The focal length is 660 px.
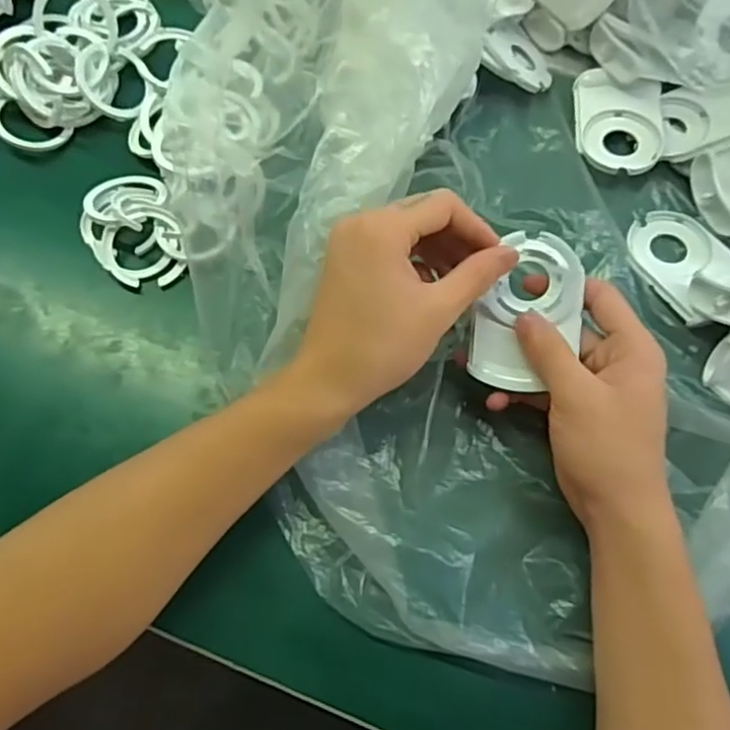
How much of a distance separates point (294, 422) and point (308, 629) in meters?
0.114

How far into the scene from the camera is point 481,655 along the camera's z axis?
320 millimetres

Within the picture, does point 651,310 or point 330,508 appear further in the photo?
point 651,310

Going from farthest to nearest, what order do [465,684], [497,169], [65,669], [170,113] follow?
[497,169]
[170,113]
[465,684]
[65,669]

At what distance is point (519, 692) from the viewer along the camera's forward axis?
330mm

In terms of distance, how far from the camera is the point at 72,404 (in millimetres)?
382

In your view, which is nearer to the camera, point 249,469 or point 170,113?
point 249,469

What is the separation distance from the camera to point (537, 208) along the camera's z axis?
42.3 centimetres

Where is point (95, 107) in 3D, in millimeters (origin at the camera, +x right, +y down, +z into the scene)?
(-180, -172, 441)

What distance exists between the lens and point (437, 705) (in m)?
0.333

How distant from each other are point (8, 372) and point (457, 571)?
0.919 ft

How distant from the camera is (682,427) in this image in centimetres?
37.1

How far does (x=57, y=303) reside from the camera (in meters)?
0.402

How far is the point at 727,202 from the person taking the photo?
1.449 feet

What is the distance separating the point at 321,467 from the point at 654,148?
0.307 metres

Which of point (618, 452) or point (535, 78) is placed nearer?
point (618, 452)

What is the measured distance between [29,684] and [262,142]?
0.335 metres

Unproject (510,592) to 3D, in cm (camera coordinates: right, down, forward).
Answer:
(7.4, 11.5, 33.3)

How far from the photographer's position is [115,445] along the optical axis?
1.229 ft

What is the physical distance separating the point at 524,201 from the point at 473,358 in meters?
0.132

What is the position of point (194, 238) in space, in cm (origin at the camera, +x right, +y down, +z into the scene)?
(-10.5, -7.7, 40.3)

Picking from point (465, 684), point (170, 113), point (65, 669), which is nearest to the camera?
point (65, 669)
